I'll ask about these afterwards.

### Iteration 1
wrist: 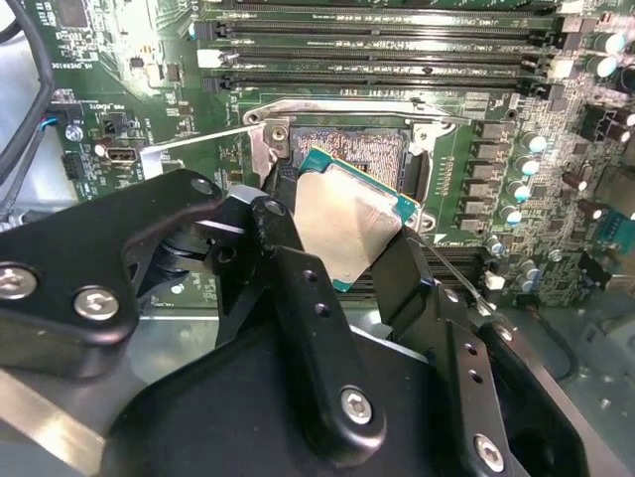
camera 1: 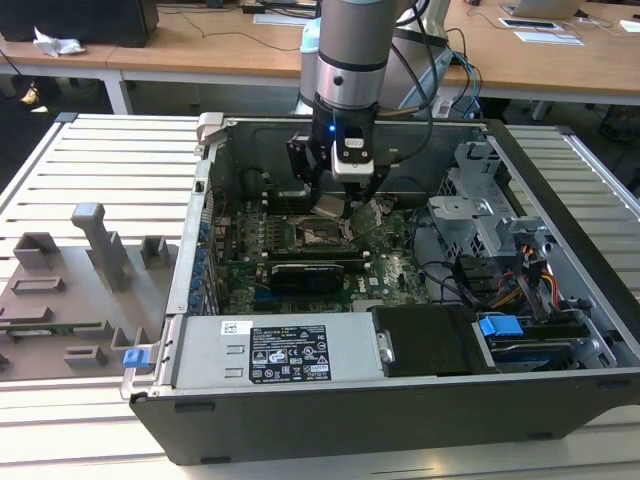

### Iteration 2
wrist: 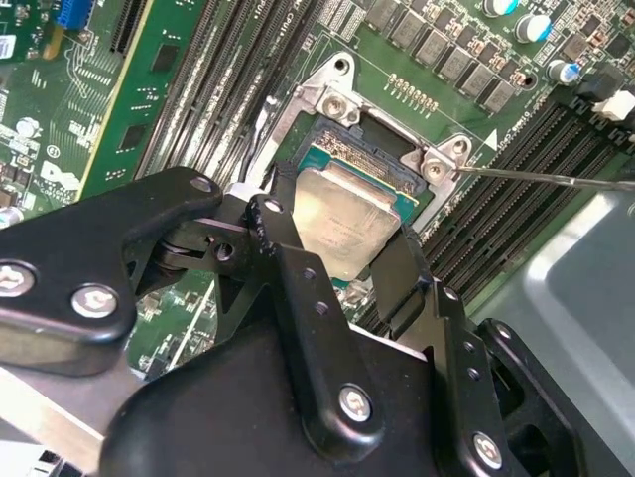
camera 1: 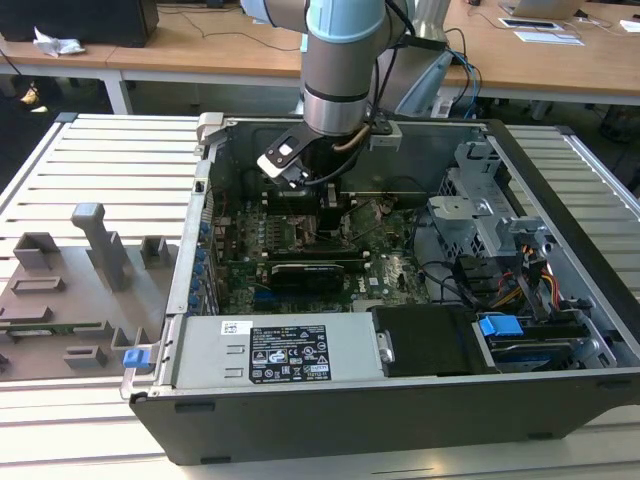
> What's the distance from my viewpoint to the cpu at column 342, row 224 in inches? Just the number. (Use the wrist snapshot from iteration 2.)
5.7
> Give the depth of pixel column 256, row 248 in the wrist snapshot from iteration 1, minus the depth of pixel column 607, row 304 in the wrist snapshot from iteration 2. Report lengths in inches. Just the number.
-1.7
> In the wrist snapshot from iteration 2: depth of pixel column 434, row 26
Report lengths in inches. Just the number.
5.3
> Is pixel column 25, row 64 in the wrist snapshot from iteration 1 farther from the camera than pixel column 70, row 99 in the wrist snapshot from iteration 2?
yes
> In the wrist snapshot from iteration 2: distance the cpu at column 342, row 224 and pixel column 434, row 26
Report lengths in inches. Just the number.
3.0
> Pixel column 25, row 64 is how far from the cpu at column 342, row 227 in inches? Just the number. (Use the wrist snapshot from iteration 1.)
6.8
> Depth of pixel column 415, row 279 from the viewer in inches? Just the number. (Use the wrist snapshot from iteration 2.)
4.9
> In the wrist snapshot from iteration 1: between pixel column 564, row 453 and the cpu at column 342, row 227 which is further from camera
cpu at column 342, row 227
